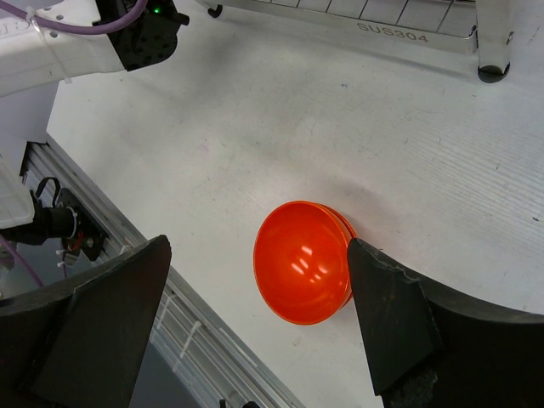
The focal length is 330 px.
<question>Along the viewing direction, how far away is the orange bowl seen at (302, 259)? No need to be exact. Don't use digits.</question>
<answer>three hundred thirty millimetres</answer>
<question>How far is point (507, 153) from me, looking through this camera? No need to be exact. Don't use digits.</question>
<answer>two hundred eighty-four millimetres</answer>
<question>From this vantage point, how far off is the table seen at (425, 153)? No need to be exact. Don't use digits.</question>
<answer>three hundred twenty-one millimetres</answer>
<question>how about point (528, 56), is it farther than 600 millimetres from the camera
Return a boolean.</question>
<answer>false</answer>
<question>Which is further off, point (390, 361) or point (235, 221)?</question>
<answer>point (235, 221)</answer>
